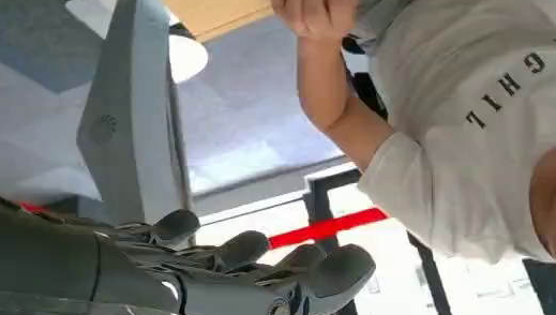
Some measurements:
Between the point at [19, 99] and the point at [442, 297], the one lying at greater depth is the point at [442, 297].
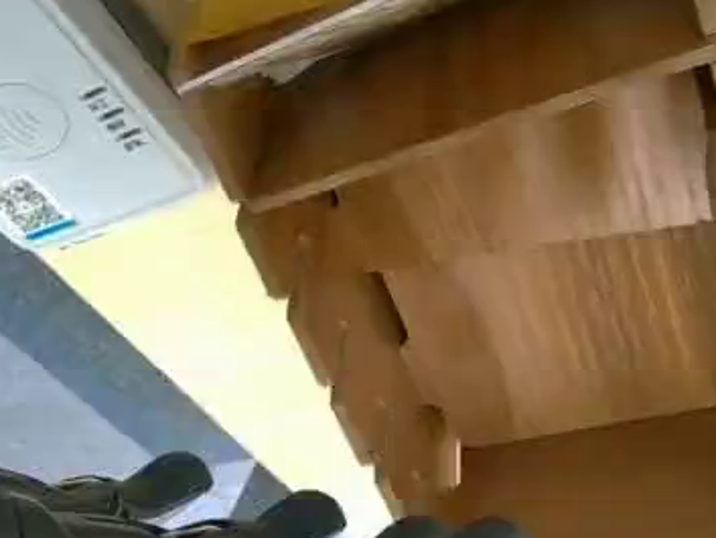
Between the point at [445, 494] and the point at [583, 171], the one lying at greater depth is the point at [445, 494].
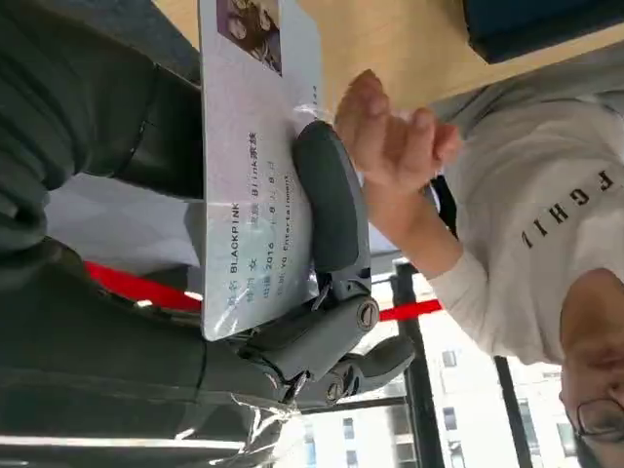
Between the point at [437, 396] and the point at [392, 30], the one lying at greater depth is the point at [437, 396].
